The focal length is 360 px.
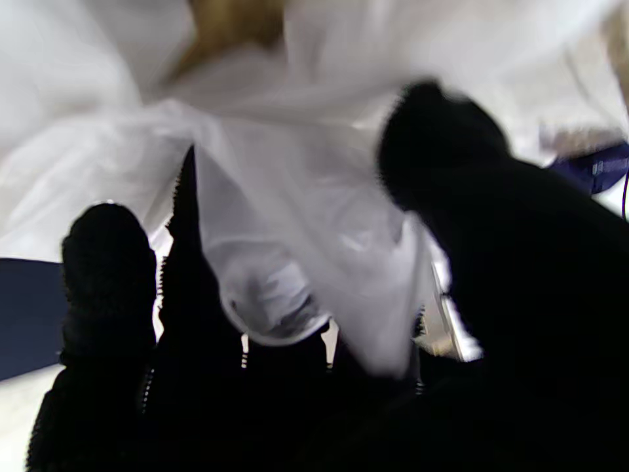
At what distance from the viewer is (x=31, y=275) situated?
0.199 meters

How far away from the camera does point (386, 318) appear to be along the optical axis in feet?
0.320

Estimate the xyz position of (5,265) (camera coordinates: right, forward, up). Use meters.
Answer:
(-0.185, 0.194, -0.018)

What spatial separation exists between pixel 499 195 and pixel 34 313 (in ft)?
0.807

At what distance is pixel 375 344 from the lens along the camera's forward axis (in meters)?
0.095

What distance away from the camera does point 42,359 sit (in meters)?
0.196

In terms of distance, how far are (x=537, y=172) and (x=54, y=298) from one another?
0.247 meters

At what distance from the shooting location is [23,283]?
0.644 feet

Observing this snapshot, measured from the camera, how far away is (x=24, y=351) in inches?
7.56

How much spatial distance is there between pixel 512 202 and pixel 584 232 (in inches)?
0.42

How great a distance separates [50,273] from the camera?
0.671 ft

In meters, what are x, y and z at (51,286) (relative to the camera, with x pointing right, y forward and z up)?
(-0.163, 0.204, -0.032)

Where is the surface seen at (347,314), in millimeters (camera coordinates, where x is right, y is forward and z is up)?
(8, 97, -21)

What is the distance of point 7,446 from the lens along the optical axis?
0.447 metres

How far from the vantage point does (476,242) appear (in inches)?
2.60
